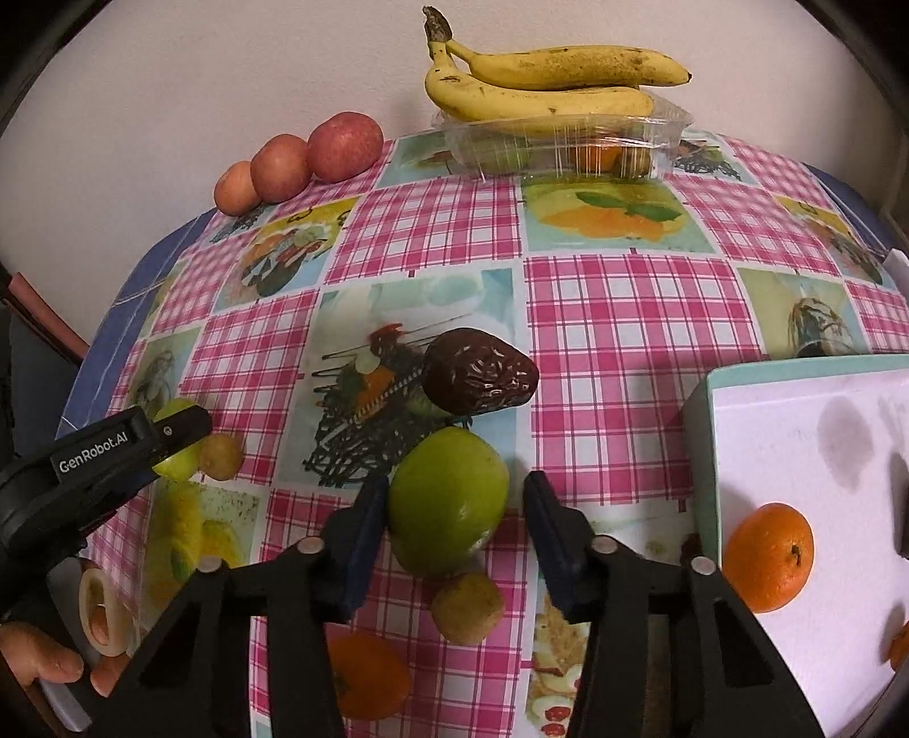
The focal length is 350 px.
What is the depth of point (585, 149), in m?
0.180
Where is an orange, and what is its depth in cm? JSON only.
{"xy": [370, 676], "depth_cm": 8.1}
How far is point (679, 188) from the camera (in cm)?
18.2
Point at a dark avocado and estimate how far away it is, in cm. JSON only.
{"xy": [483, 375], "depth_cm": 12.3}
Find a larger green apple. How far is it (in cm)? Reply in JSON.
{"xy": [449, 500], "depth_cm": 9.8}
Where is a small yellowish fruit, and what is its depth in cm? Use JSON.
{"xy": [466, 608], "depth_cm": 9.2}
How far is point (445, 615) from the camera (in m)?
0.093
